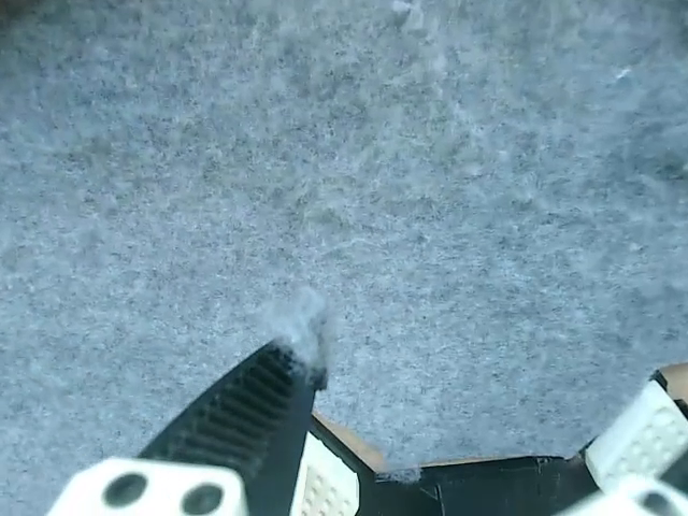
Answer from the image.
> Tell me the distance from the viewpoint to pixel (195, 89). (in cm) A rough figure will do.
19 centimeters.
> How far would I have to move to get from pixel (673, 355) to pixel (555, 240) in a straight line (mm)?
83 millimeters.
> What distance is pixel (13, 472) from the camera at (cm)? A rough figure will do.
28 centimeters.
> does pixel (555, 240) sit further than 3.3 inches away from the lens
Yes.
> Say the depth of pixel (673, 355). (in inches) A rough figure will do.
9 inches.
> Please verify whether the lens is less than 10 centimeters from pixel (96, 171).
No.
